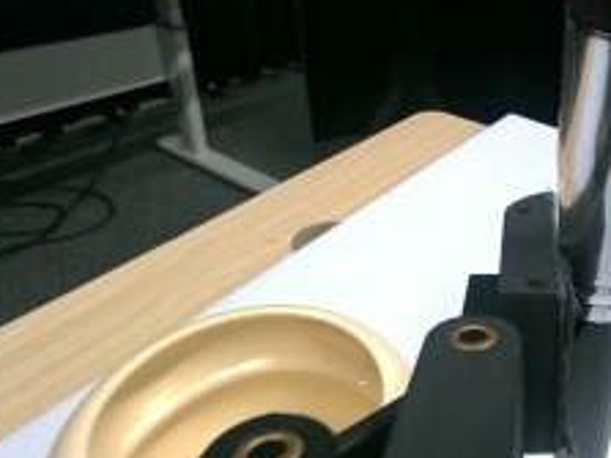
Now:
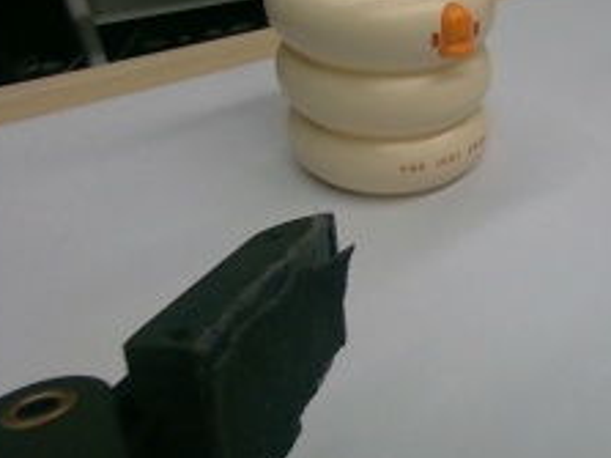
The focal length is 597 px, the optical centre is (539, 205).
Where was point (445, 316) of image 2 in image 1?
out of view
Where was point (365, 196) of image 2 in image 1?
out of view
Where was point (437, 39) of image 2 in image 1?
out of view
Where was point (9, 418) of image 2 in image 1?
on the gripper
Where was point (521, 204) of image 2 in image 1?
out of view
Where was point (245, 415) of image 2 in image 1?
on the gripper
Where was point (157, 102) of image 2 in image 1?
out of view
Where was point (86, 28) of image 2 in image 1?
out of view
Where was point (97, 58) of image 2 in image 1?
out of view
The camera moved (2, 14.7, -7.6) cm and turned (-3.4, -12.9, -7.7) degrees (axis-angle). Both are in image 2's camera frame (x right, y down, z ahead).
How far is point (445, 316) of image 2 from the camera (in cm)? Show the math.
Same point in image 1: out of view, so can't triangulate
Depth ≈ 24.0 cm
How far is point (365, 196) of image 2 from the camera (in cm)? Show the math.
Same point in image 1: out of view, so can't triangulate
Depth ≈ 29.5 cm
